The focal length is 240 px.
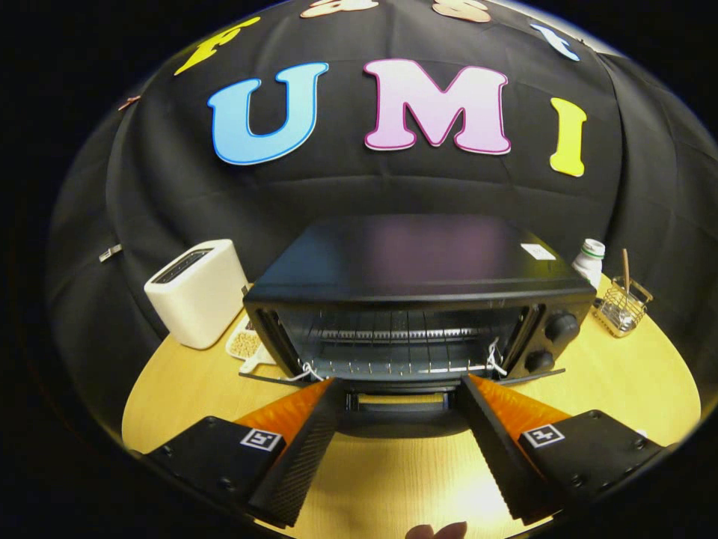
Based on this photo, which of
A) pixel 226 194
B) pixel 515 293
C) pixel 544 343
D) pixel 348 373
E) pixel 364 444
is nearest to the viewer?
pixel 515 293

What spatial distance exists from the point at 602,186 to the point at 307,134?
0.923 metres

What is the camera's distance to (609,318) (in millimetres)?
283

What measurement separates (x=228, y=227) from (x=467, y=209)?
63.8 centimetres

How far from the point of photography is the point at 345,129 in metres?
0.474

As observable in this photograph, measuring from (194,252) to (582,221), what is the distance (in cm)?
108.8

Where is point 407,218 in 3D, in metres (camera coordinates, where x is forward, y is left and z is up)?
(0.345, -0.069, 0.085)

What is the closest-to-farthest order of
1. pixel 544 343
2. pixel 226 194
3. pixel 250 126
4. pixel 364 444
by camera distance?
1. pixel 544 343
2. pixel 364 444
3. pixel 250 126
4. pixel 226 194

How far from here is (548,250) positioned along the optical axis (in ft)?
0.729

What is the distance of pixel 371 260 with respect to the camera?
0.778 feet

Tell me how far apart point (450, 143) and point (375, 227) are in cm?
36.5

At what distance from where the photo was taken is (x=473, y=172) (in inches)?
20.00

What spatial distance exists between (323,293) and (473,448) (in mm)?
267

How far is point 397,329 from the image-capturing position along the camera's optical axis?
0.347m

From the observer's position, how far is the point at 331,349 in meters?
0.343

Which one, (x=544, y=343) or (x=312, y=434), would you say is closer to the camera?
(x=312, y=434)

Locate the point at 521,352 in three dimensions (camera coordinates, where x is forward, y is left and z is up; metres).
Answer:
(0.209, -0.173, -0.105)

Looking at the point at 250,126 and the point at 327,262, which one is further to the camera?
the point at 250,126

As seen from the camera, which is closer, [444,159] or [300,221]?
[444,159]

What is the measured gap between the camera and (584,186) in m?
0.476

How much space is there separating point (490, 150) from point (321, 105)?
0.424 m

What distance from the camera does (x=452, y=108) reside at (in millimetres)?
423

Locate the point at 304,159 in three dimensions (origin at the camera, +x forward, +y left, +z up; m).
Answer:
(0.515, 0.138, 0.292)
